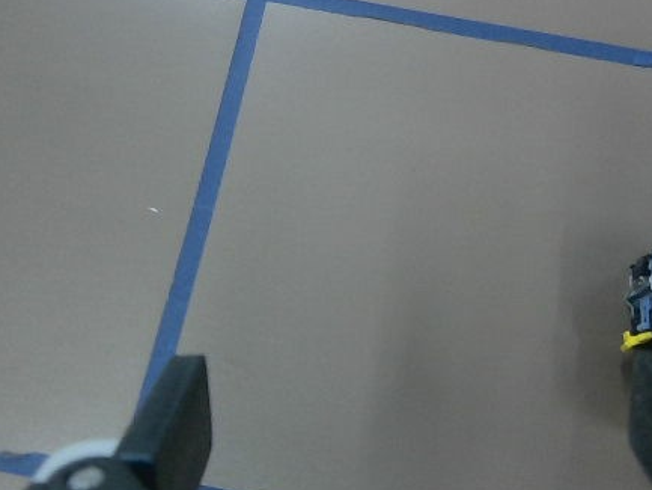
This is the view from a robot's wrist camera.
Operator: Where along the depth axis is point 581,107, counting from the camera? Answer in m. Answer in JSON.
Robot: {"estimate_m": 0.328}
Operator: depth of point 322,23
Answer in m. Answer in JSON.
Robot: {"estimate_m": 0.346}
Operator: Is point 481,410 more in the foreground than point 196,107? Answer in JSON.
Robot: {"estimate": true}
Operator: Estimate how far from the lens point 237,457 is. Answer in m. Answer in JSON.
Robot: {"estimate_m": 0.292}
Operator: Please report the distance between the lens and point 97,198. Answer in m. Answer in JSON.
Robot: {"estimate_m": 0.326}
